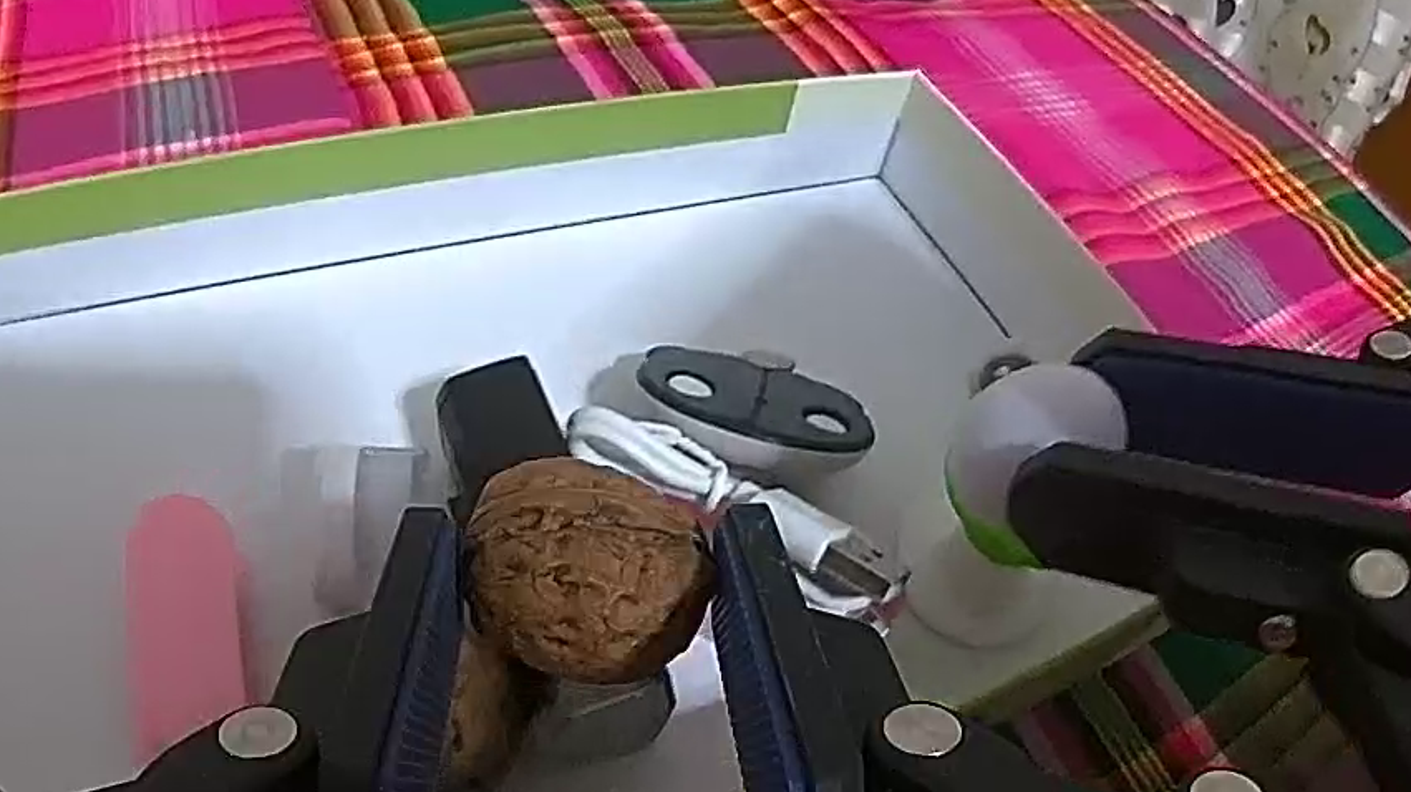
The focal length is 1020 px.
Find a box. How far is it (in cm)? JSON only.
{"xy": [90, 350], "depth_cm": 20.0}
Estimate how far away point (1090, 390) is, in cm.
12.6
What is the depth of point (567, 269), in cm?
23.4
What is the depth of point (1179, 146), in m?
0.317
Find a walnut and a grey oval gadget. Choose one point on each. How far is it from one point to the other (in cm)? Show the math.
Walnut: pixel (587, 567), depth ≈ 10.8 cm
Grey oval gadget: pixel (735, 395), depth ≈ 18.6 cm
Gap across the image ≈ 2.9 cm
Depth gap = 18.6 - 10.8 = 7.8 cm
Straight-line distance = sqrt(gap across the image^2 + depth gap^2) = sqrt(2.9^2 + 7.8^2) = 8.3 cm
